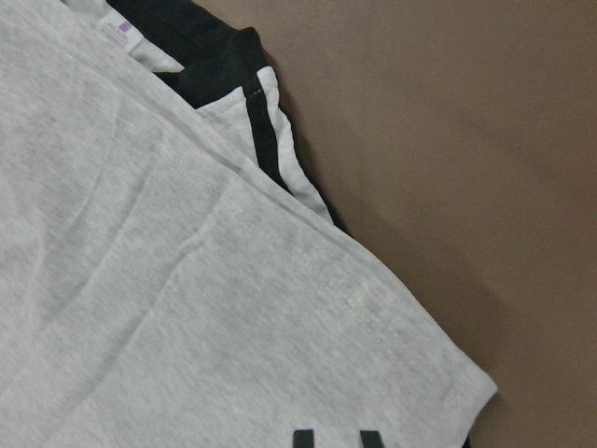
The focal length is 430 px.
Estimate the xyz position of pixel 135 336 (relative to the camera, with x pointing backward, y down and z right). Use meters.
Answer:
(-0.222, 0.059, -0.085)

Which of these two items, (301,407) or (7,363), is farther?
(7,363)

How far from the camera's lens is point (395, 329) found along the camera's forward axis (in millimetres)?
188

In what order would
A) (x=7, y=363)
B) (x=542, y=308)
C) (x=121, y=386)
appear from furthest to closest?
(x=7, y=363) → (x=121, y=386) → (x=542, y=308)

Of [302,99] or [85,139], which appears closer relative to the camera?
[302,99]

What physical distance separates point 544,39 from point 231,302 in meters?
0.175

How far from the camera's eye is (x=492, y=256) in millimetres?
180

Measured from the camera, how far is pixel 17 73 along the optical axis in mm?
239

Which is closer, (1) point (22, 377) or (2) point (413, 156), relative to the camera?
(2) point (413, 156)

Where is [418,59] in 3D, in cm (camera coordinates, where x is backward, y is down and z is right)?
(-18.6, -7.1, 5.1)

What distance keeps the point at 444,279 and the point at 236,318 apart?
9.7cm

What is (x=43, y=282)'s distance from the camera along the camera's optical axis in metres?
0.237

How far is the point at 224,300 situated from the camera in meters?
0.207

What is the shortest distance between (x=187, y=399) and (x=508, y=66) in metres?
0.213

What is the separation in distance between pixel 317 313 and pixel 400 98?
0.336 ft

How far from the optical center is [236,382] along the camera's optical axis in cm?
20.8

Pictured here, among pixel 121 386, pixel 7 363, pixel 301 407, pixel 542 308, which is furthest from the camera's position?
pixel 7 363

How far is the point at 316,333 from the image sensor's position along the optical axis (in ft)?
0.646

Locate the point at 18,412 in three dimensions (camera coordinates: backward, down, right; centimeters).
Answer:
(-24.7, 10.9, -16.2)

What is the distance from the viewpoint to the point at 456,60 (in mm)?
182

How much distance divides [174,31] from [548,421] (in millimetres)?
243

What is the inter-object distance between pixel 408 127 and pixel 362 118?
0.021 m

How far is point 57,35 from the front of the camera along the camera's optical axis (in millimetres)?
230
